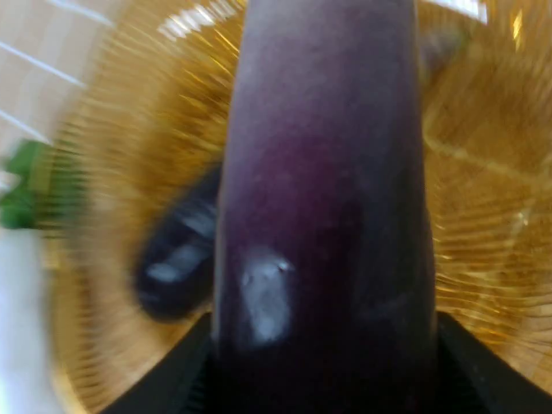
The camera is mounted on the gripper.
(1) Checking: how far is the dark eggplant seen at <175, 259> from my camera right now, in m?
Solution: 0.213 m
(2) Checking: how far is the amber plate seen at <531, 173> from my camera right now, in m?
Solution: 0.191 m
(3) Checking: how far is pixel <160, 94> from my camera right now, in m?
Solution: 0.272 m
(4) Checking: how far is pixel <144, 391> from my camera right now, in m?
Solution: 0.085 m
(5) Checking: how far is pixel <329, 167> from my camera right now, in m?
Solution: 0.081 m
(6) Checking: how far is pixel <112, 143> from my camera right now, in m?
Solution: 0.270 m
